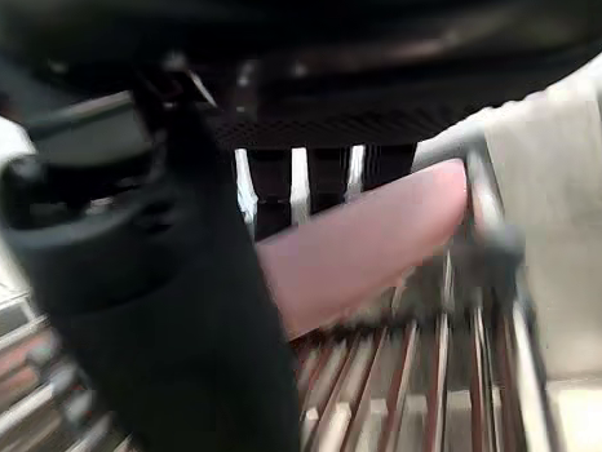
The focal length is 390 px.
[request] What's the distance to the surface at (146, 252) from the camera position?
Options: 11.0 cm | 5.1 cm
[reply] 5.1 cm
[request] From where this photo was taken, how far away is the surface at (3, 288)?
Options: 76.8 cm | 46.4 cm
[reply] 76.8 cm
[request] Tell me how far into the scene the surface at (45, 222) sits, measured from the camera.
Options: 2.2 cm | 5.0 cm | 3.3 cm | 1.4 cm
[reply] 5.0 cm
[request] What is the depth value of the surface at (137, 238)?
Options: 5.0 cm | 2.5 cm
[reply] 5.0 cm
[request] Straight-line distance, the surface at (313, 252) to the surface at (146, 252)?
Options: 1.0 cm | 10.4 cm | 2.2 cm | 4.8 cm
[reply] 4.8 cm
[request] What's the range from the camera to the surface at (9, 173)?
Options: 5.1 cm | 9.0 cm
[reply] 5.1 cm
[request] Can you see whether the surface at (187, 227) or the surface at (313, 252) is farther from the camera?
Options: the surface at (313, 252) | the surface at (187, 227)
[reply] the surface at (313, 252)
